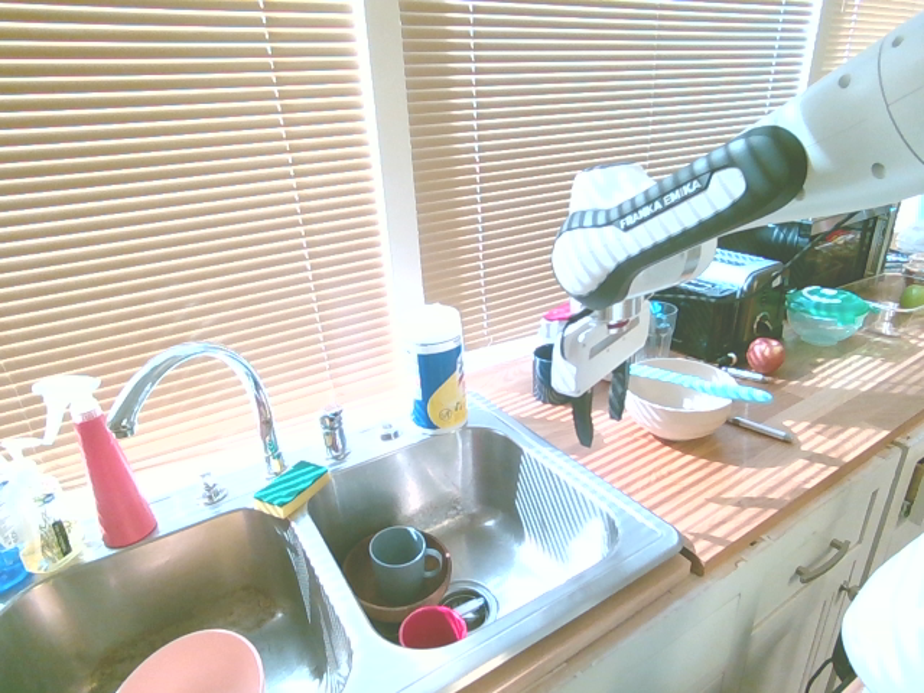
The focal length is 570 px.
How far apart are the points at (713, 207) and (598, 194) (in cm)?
21.1
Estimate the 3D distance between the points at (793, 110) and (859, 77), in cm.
4.1
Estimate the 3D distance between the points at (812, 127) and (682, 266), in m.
0.197
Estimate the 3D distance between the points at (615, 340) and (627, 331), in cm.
3.2
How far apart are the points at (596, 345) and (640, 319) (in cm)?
11.5
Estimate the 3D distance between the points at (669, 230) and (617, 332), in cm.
27.4
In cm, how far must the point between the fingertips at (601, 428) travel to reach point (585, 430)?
5.6
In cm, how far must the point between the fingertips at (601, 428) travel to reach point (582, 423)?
6.3
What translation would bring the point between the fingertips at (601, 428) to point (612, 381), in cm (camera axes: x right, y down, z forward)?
1.8, -6.3, 1.0
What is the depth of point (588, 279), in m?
0.546
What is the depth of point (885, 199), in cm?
40.2
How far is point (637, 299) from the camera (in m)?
0.692
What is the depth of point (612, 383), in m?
0.801
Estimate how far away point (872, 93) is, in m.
0.365
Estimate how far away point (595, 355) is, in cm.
69.5
